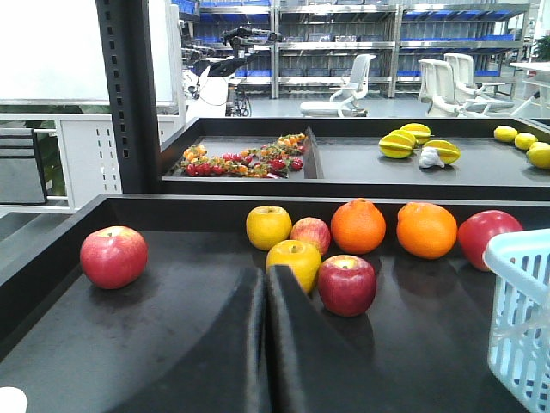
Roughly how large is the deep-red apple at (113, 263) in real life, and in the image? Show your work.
Actual size: about 9.2 cm
Endpoints: (113, 226), (113, 288)
Size in pixels = 288 - 226 = 62 px
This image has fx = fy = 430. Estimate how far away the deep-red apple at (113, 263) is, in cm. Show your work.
Depth = focal length * actual size / size in pixels = 430 * 9.2 / 62 = 63.8 cm
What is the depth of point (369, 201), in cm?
74.3
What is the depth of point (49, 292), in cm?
64.5
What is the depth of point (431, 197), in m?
0.891
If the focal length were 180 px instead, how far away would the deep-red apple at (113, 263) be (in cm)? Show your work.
Depth = focal length * actual size / size in pixels = 180 * 9.2 / 62 = 26.7 cm
